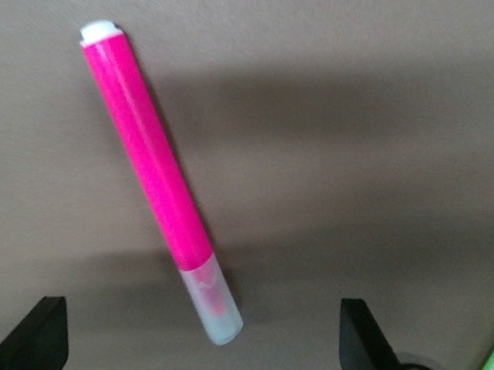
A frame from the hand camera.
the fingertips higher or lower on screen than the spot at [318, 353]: Higher
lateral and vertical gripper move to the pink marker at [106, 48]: Left by 3.4cm, then up by 9.2cm
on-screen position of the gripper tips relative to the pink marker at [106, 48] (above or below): Below
